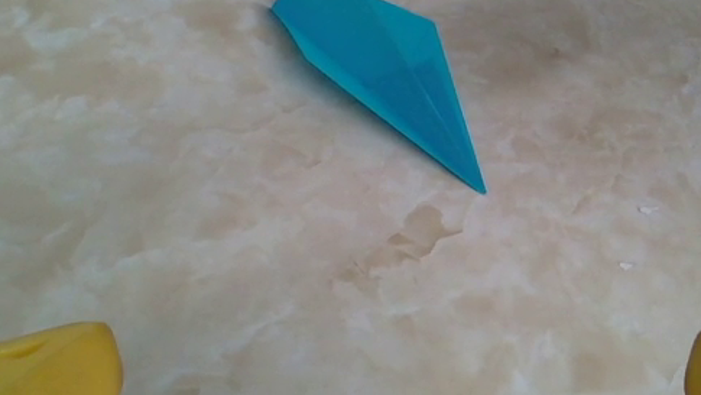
From the wrist camera view, how far is the paper plane @ <380, 49> from the fingertips in centimetres? Tell me briefly.
29.2cm.
